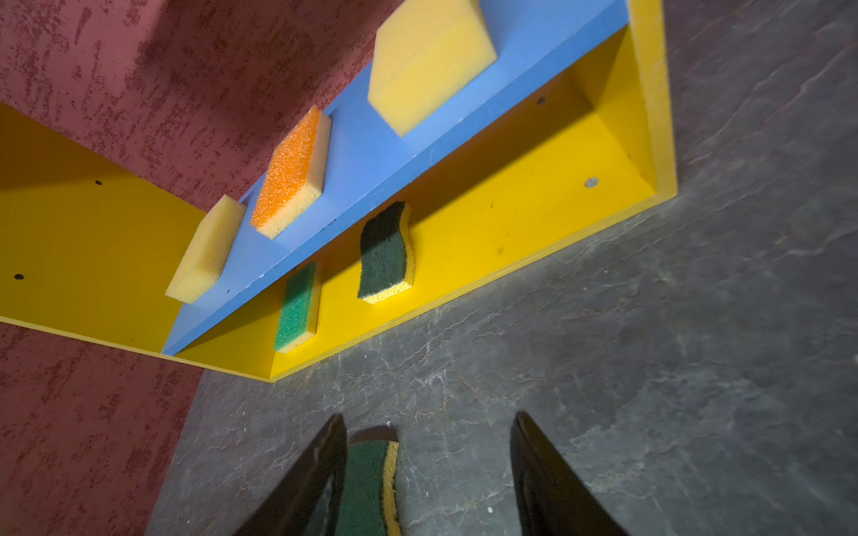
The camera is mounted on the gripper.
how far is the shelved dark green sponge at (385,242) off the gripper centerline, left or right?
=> Left: 1.8 inches.
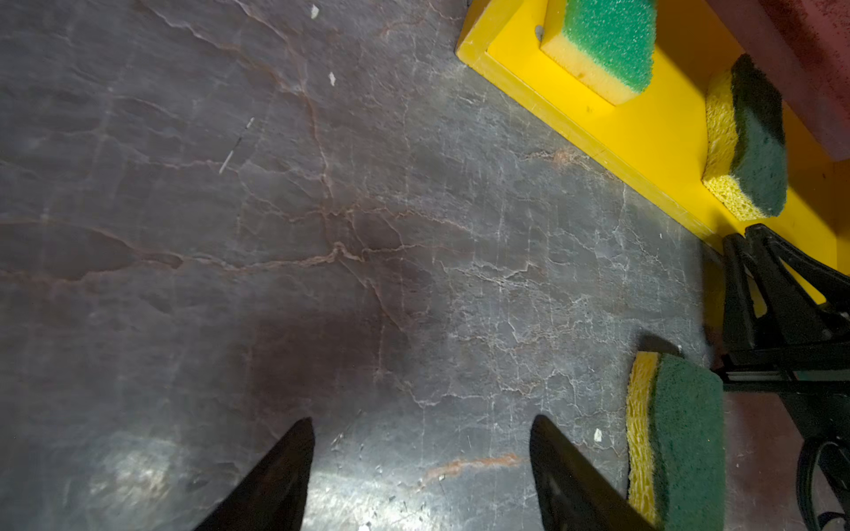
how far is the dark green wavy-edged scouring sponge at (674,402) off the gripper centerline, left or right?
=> Right: 6.0 inches.
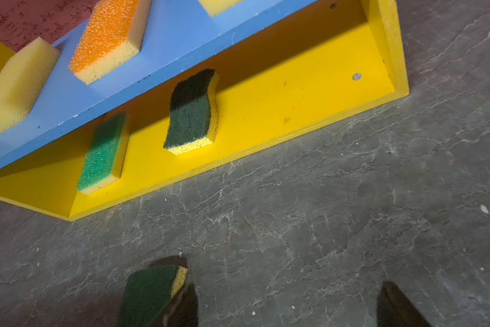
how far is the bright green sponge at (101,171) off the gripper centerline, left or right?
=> Left: 10.4 inches.
